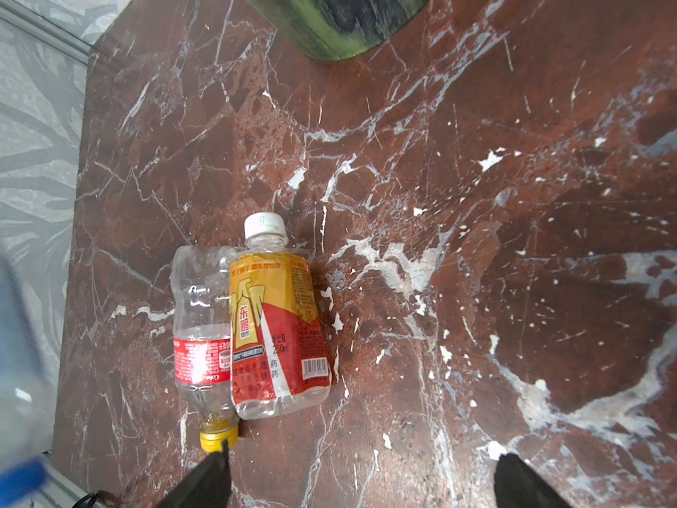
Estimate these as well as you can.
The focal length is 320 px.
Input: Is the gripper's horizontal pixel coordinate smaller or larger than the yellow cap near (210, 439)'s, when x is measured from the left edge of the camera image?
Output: larger
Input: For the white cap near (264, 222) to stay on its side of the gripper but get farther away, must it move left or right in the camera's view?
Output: left
